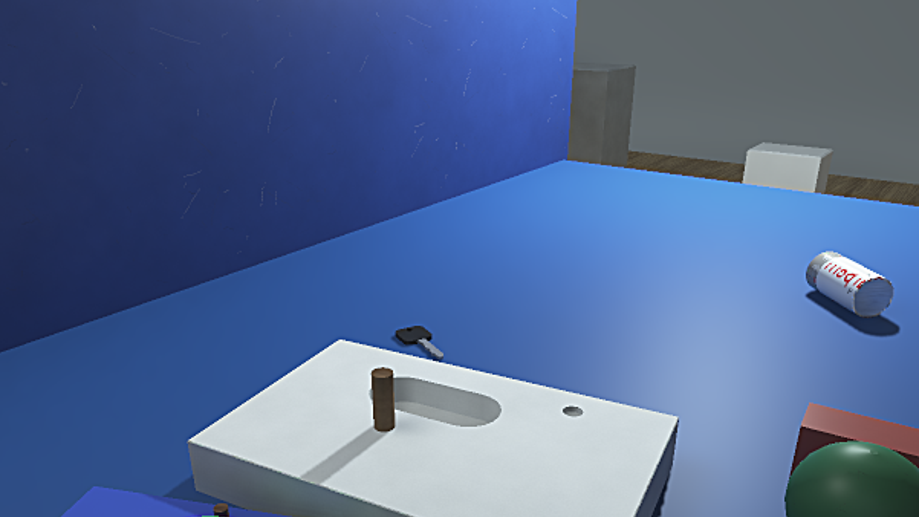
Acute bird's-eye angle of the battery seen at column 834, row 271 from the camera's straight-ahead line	9 deg
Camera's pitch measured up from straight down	71 deg
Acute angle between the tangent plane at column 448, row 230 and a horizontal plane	0 deg
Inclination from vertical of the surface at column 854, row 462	69 deg
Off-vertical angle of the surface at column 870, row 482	56 deg
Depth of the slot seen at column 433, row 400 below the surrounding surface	1.6 cm
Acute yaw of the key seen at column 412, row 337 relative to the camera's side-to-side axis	60 deg
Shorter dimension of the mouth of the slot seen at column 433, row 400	3.5 cm
